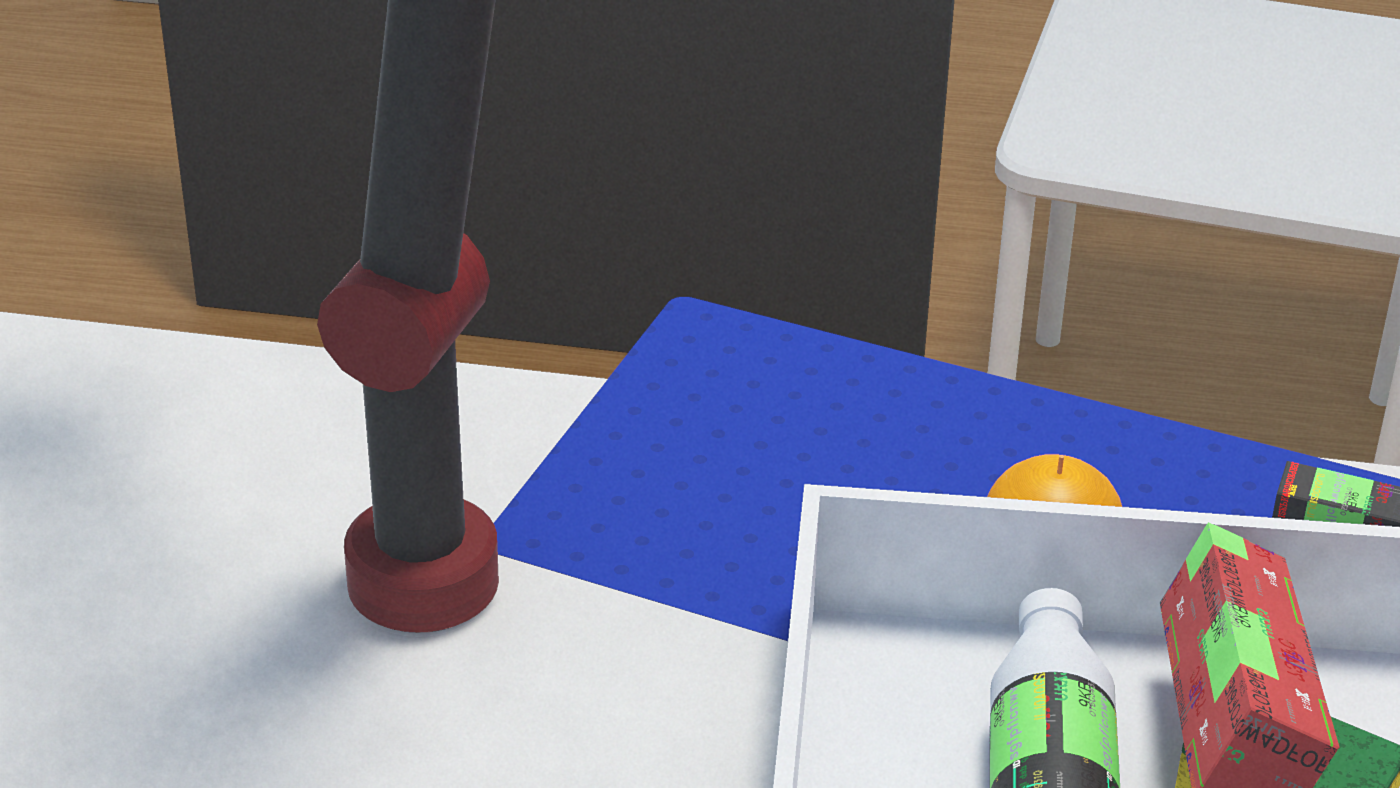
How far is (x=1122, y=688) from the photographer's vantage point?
1.19 metres

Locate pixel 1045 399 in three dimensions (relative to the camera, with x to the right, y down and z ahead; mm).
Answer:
(191, 3, 1379)

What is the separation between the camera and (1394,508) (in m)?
1.19

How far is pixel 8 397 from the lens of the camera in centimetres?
136.7

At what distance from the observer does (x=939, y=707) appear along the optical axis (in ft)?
3.86

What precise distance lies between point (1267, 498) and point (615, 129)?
1458mm

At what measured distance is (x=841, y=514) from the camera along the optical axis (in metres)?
1.19

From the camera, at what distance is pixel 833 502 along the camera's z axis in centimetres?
118.9

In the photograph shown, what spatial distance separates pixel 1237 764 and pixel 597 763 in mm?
301

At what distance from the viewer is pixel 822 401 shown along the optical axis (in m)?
1.38

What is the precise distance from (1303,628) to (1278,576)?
0.05m

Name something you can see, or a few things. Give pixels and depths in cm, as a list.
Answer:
- box [1244, 669]: 102.6 cm

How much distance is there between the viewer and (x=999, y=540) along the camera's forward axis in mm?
1193

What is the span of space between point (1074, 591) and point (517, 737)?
27.8 centimetres

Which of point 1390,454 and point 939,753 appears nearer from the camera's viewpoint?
point 939,753

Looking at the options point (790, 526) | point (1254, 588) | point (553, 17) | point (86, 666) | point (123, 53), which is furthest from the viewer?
point (123, 53)

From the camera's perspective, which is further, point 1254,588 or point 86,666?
point 86,666

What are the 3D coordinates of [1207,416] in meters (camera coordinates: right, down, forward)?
(0.565, 0.025, 2.770)
